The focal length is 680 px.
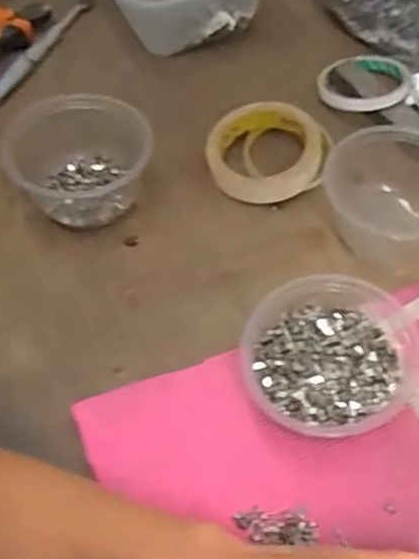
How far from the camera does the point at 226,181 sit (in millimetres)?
580

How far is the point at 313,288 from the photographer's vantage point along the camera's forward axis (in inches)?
18.02

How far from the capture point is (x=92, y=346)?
51.9 cm

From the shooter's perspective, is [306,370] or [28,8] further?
[28,8]

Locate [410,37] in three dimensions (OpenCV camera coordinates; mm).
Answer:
(199, -238, 669)

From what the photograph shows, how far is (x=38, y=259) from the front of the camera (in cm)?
56.5

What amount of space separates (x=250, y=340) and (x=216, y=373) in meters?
0.047

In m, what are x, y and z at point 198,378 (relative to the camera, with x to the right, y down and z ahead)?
(-0.007, 0.071, 0.483)

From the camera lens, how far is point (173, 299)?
1.768 feet

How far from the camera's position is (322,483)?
17.05 inches

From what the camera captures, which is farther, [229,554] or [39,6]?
[39,6]

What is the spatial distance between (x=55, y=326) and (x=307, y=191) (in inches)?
9.37

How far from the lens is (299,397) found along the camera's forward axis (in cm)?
42.3

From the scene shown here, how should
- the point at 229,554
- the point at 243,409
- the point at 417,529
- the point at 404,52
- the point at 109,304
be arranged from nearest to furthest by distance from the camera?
the point at 229,554 < the point at 417,529 < the point at 243,409 < the point at 109,304 < the point at 404,52

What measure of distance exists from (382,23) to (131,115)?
0.270m

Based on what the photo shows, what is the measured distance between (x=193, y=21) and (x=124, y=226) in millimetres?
238

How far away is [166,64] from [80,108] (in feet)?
0.490

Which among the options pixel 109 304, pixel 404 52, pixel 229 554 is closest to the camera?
pixel 229 554

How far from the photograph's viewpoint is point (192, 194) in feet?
1.908

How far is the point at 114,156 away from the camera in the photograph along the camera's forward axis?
1.979 feet

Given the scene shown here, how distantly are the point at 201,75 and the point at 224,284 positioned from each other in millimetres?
249

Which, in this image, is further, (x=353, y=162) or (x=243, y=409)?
(x=353, y=162)

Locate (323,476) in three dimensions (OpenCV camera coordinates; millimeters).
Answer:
(75, 130, 435)
